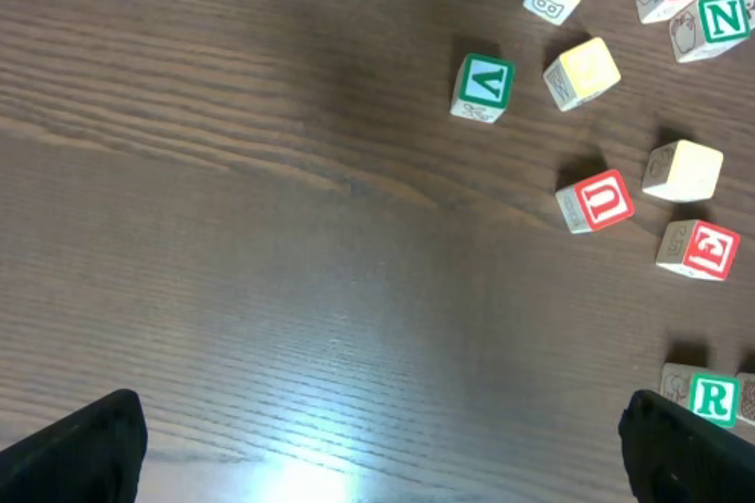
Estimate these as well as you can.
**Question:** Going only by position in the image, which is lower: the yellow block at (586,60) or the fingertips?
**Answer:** The fingertips

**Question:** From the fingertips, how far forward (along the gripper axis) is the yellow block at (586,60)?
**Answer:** 24.8 cm

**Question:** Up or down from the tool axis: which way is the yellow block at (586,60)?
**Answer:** Up

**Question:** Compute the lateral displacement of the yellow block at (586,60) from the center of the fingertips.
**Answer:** Right 12.6 cm

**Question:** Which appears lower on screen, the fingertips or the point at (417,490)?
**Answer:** The point at (417,490)

